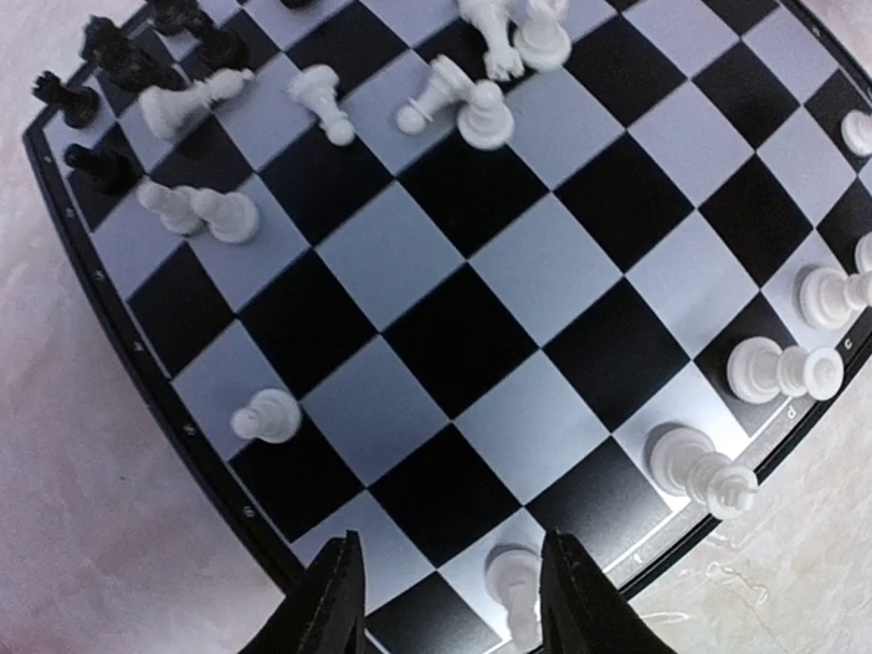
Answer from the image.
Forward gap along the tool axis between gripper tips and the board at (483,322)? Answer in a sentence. The approach-axis offset between the TCP and the board at (483,322) is 0.063 meters.
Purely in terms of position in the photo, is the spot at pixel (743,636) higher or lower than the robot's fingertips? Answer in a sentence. In the photo, the spot at pixel (743,636) appears lower than the robot's fingertips.
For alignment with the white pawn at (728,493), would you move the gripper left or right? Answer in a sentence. Horizontally, the white pawn at (728,493) is offset from the gripper to the right.
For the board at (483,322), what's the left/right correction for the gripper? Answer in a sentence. The lateral offset of the board at (483,322) from the gripper fingertips is 0.010 meters to the right.
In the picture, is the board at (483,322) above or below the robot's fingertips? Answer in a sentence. The board at (483,322) appears above the robot's fingertips in the picture.
